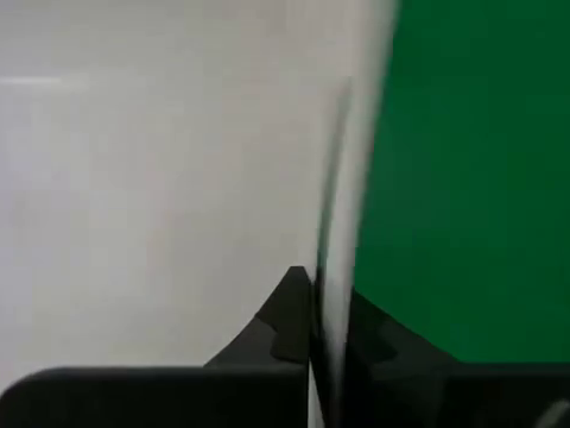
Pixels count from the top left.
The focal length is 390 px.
If you measured straight from the surface at (420,354) to the surface at (42,382) with a ruler, what would you get in cm?
5.0 centimetres
If you measured straight from the surface at (540,378) to the surface at (415,356) with a ruler, what would you get in cm?
2.5 centimetres
If you measured straight from the surface at (438,391) to the surface at (510,372) with a ruler, what would you get in cm?
0.7 centimetres
